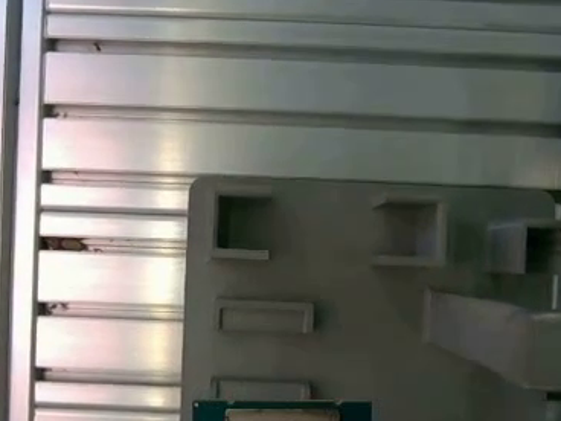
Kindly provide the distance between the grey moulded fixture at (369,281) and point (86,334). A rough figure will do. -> ~17 centimeters
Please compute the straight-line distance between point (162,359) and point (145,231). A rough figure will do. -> ~8 centimeters
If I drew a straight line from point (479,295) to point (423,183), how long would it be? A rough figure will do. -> ~7 centimeters
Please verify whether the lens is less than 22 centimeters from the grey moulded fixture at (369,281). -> no
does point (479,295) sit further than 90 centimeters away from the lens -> no
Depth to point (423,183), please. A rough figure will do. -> ~37 centimeters
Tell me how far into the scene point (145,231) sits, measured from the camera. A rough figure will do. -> ~36 centimeters
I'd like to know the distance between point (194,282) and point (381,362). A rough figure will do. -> ~12 centimeters
